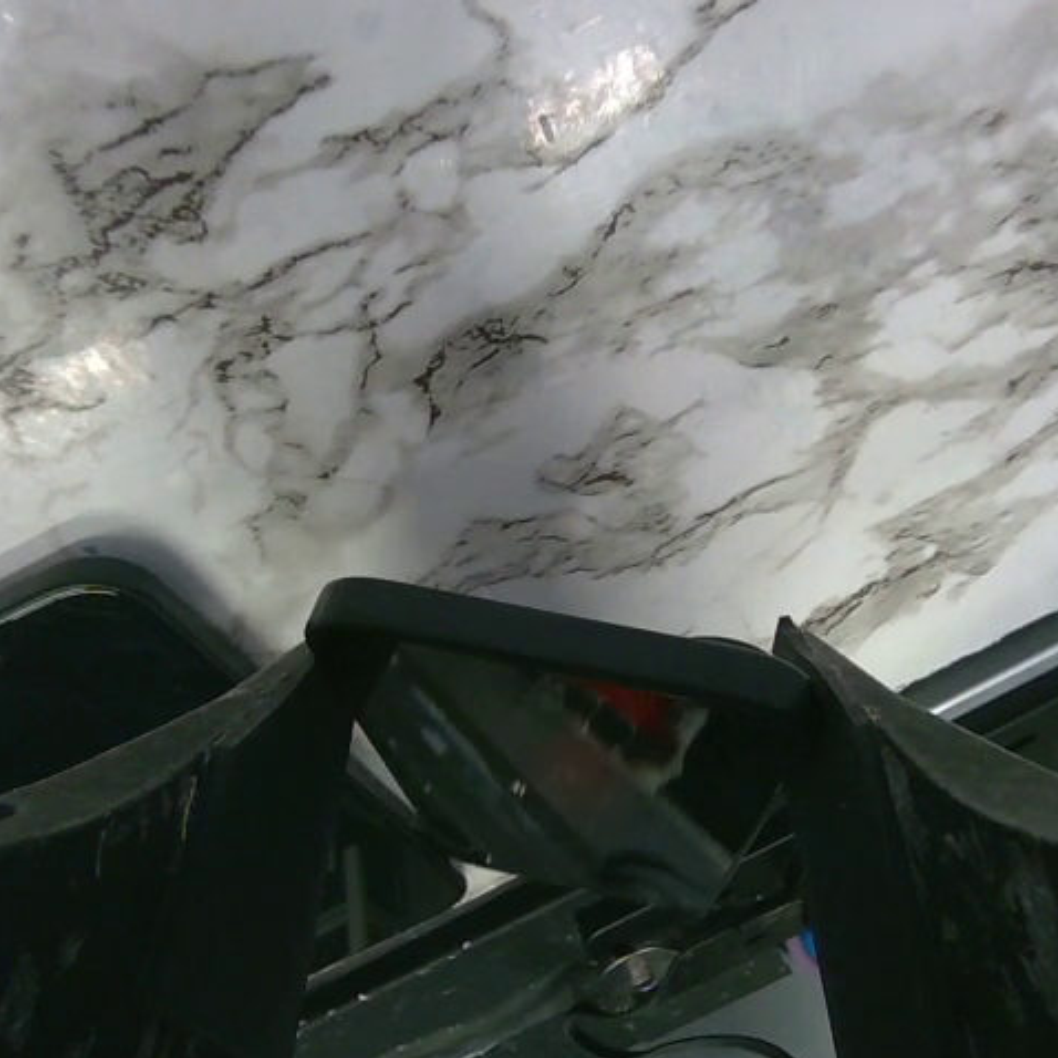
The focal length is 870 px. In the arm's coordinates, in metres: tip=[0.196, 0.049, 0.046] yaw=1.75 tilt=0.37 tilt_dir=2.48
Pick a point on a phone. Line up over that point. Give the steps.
Phone: pixel (556, 764)
Where the gripper would land: (568, 650)
Error right in the image: about -0.006 m
Error up in the image: about -0.006 m
Image right, in the arm's axes = (cos(yaw), sin(yaw)) = (cos(1.75), sin(1.75)) = (-0.178, 0.984)
Image up, in the arm's axes = (-sin(yaw), cos(yaw)) = (-0.984, -0.178)
Move = error right * image right + error up * image up = -0.006 * (-0.178, 0.984) + (-0.006) * (-0.984, -0.178) = (0.007, -0.005) m
New position = tip + move = (0.196, 0.049) + (0.007, -0.005) = (0.203, 0.044) m
Length of the move = sqrt(0.007^2 + (-0.005)^2) = 0.009 m
Lined up already (within 0.02 m)? 0.009 < 0.02, so yes
